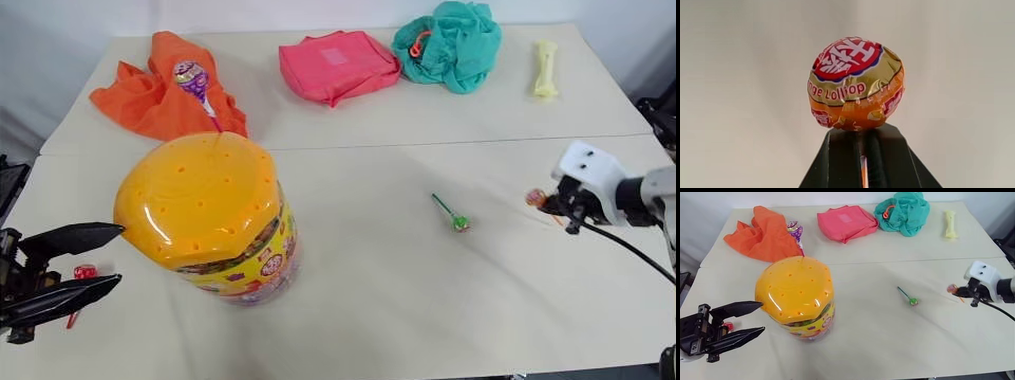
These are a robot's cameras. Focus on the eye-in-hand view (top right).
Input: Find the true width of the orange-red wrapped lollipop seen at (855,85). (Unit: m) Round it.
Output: Around 0.03 m.
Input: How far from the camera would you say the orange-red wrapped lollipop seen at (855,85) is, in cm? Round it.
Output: Around 8 cm.
